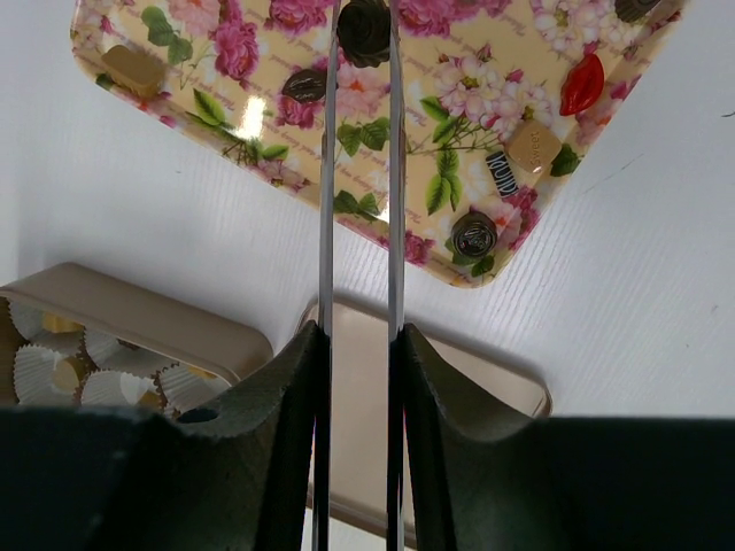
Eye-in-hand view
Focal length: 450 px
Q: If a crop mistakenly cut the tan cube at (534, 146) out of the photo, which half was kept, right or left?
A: left
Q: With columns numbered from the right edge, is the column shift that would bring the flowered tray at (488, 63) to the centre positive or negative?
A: positive
